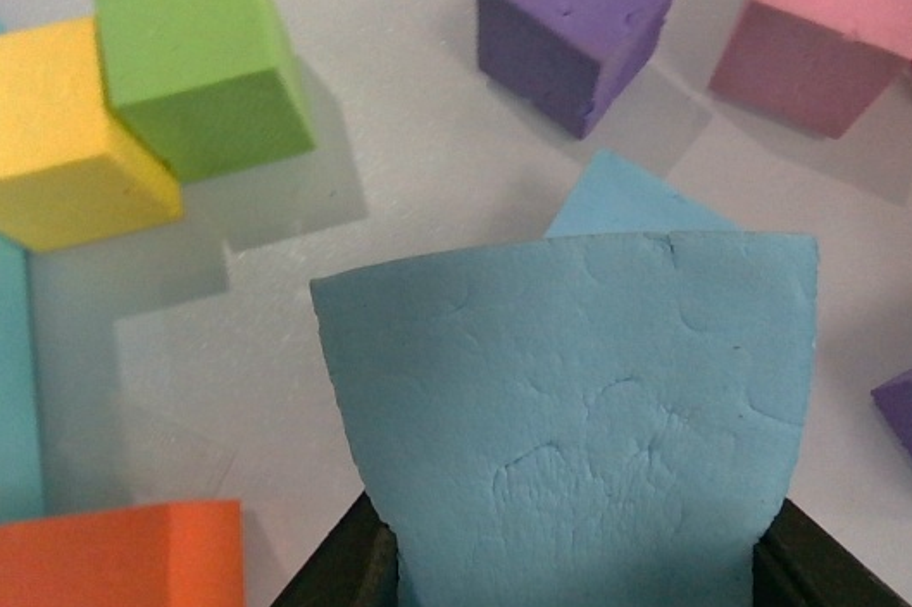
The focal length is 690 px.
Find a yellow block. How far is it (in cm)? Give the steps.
Pixel: (49, 130)
Edges: (24, 31), (74, 246)
Size in pixels = √((74 - 24)² + (246 - 31)²) = 221 px
Actual size ≈ 8.2 cm
Depth = focal length · actual size / size in pixels = 690 · 8.2 / 221 = 25.6 cm
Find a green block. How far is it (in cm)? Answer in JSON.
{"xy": [202, 64], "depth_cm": 24.1}
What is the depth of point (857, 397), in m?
0.279
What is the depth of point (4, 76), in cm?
24.0
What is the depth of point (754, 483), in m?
0.083
